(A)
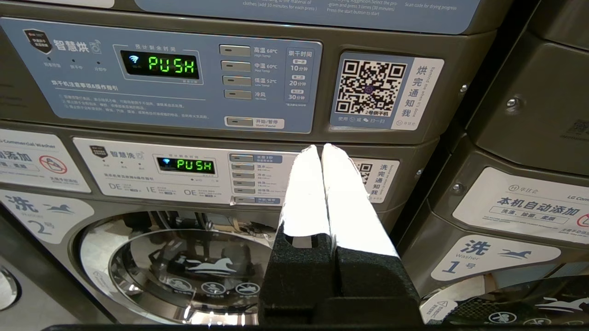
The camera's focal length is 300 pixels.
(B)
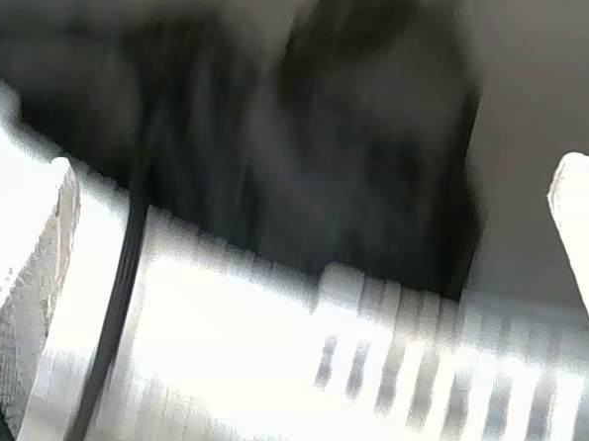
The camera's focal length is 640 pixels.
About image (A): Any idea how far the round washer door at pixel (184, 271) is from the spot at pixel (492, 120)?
60.3 centimeters
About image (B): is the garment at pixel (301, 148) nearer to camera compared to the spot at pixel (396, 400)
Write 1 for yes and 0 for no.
0
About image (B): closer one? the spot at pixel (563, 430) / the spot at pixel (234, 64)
the spot at pixel (563, 430)
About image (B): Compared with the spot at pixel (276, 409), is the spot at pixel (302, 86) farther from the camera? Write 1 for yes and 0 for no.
1
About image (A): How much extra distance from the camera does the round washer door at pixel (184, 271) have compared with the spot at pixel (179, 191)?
21.1 centimeters
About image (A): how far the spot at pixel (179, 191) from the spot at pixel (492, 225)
44.7 centimeters
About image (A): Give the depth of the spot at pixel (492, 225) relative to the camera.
42.9 centimeters
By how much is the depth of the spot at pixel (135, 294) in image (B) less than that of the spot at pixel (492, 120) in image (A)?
14.8 centimeters
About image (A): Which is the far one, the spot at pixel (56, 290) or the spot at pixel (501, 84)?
the spot at pixel (56, 290)
